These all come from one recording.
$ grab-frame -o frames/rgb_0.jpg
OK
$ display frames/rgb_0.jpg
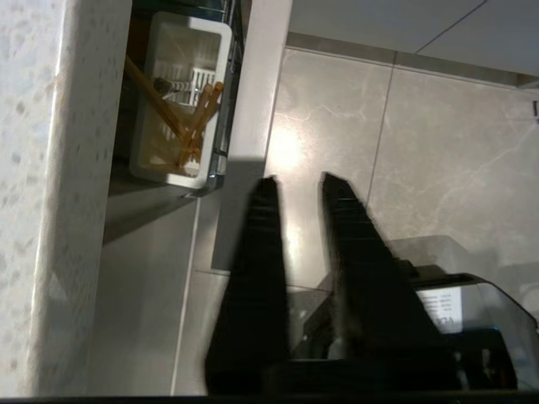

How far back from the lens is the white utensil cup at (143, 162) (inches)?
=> 14.6 in or so.
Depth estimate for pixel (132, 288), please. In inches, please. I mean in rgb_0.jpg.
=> About 12.2 in from the camera.
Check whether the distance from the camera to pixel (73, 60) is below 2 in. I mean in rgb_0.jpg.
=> no
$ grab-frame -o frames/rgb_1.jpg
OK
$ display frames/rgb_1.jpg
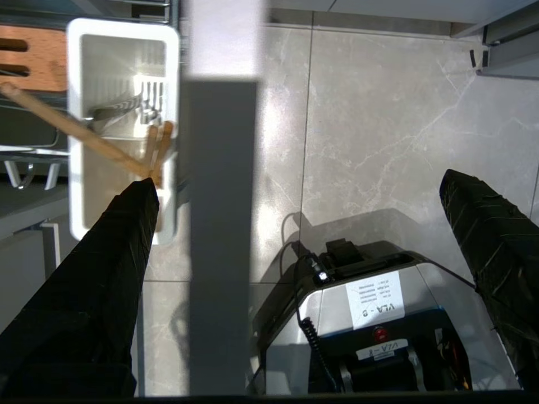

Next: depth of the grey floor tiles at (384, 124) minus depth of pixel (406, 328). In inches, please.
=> The grey floor tiles at (384, 124) sits 6.8 in further back.
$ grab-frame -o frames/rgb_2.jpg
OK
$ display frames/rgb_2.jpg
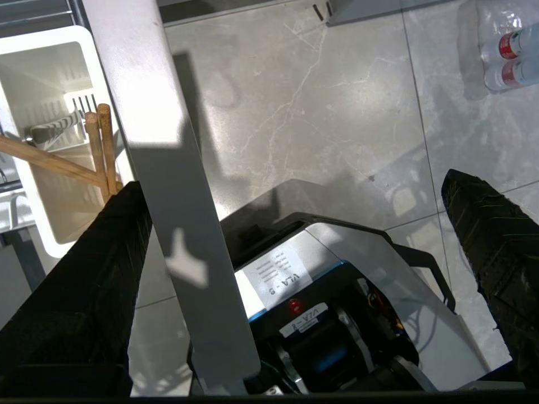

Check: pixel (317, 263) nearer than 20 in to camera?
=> no
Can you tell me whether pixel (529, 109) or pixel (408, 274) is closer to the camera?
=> Pixel (408, 274) sits closer.
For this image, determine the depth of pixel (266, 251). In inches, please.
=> I'd estimate 25.4 in.
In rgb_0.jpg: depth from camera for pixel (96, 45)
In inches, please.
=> It's about 4.6 in away.
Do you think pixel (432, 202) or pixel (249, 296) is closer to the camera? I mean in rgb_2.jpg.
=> Pixel (249, 296).
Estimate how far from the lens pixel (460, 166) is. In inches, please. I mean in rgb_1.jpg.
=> The camera is 35.2 in from pixel (460, 166).
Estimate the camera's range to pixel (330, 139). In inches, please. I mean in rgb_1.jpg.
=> Roughly 33.4 in from the viewpoint.
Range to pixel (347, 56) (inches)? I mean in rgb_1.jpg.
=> That's 32.1 in.
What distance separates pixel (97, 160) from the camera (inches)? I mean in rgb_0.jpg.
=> Its depth is about 5.1 in.
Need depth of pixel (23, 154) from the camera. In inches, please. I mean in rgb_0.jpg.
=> Pixel (23, 154) sits about 4.0 in away.
